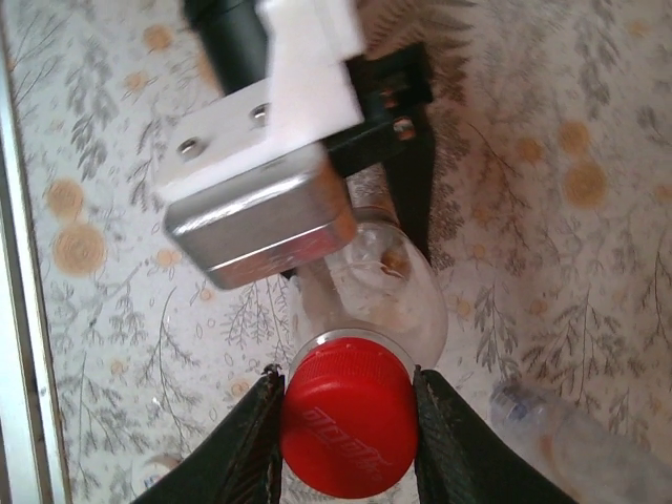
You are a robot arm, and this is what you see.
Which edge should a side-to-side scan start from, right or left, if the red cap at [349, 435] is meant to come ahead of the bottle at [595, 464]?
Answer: left
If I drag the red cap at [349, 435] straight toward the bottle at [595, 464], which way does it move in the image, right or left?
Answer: right
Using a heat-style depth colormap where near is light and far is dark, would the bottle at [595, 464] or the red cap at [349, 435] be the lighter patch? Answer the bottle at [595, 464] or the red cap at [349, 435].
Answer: the red cap
